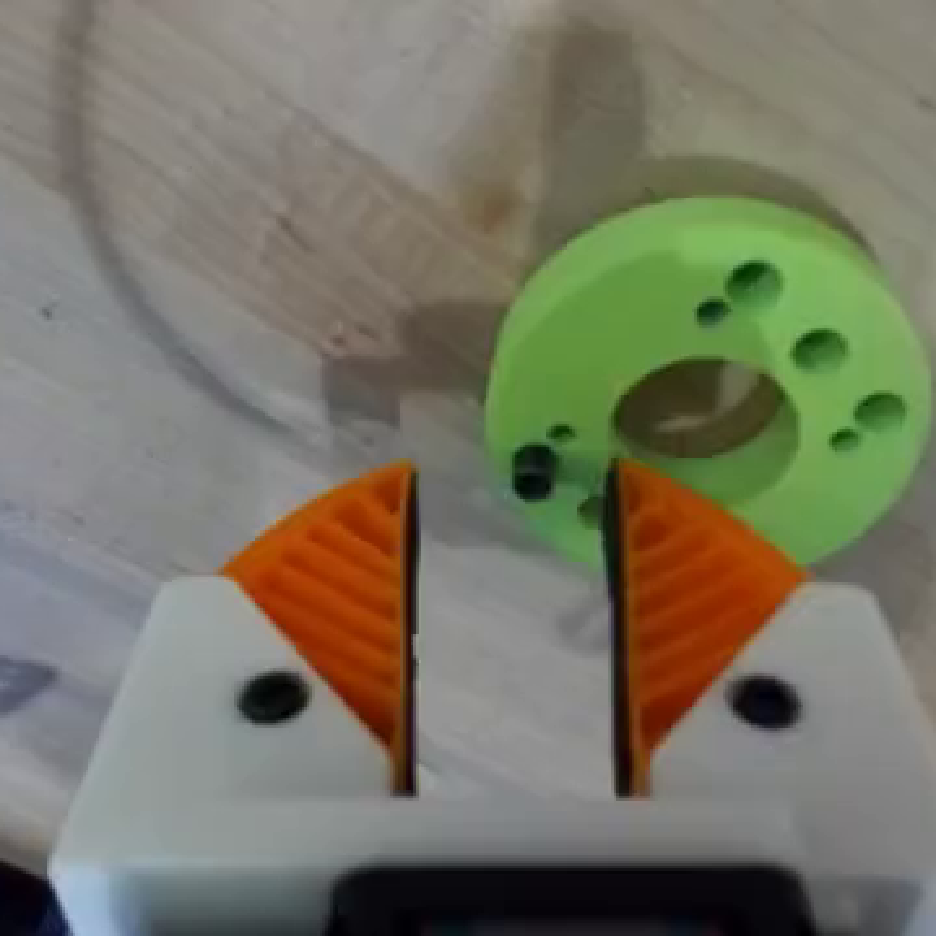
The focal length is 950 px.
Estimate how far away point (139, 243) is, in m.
0.202
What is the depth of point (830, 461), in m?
0.193
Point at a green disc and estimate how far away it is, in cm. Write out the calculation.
Location: (705, 276)
Edge pixels: (490, 380), (929, 380)
Size in pixels = 929 - 490 = 439 px
Actual size: about 8.4 cm
Distance = focal length * actual size / size in pixels = 950 * 8.4 / 439 = 18.2 cm
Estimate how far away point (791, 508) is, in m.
0.204
